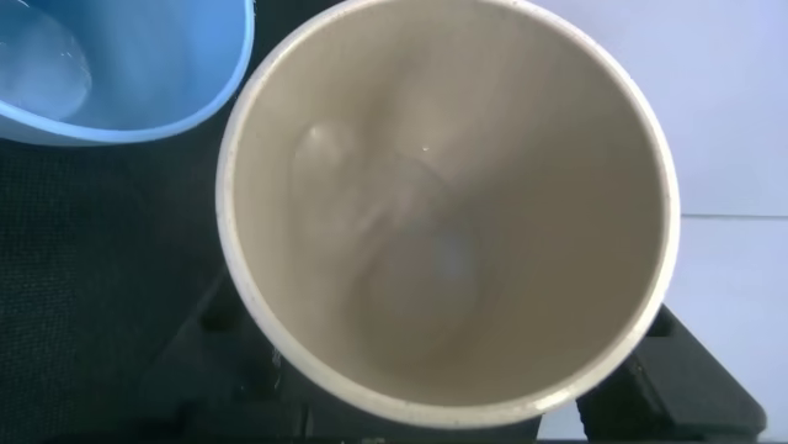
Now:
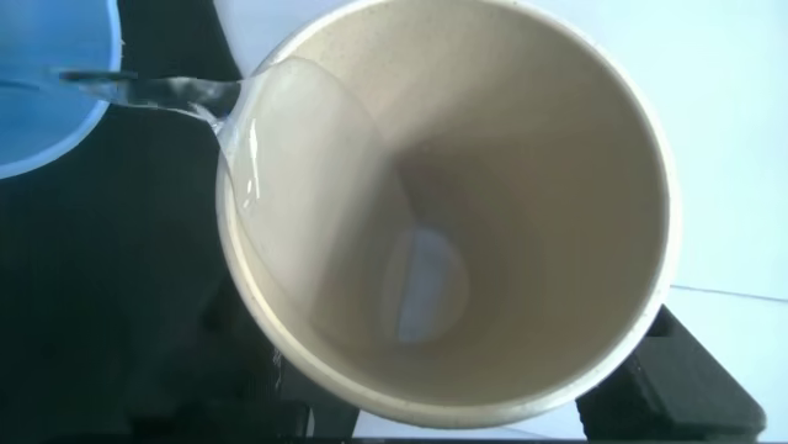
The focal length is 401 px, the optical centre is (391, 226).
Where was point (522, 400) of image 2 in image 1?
on the gripper
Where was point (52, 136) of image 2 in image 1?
[205, 100]
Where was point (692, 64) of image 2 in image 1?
out of view
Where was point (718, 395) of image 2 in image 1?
on the gripper
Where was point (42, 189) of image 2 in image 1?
hidden
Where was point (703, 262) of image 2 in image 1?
out of view
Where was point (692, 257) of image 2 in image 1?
out of view
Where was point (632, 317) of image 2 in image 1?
on the gripper
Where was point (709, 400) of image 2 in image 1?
on the gripper
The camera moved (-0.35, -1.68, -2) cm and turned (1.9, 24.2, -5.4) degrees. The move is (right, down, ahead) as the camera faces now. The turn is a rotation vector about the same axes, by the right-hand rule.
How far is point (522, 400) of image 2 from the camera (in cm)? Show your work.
Same point in image 1: it moves with the camera, so can't triangulate
Depth by eye: about 5.8 cm
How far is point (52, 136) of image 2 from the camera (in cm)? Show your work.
Same point in image 1: (205, 100)
Lens distortion: small
With the camera's turn undone = (205, 100) rotated by (-1.9, -24.2, 5.4) degrees = (-46, 38)
Shift in x = -46 - 52 = -98 px
Pixels from centre = -46 - 391 = -437 px
Depth = (focal length * move right - pixels from centre * move ahead) / shift = (401 * (-0.35) - (-437) * (-2)) / (-98) = (-140.35 - 874) / (-98) = -1014.35 / (-98) = 10.4 cm
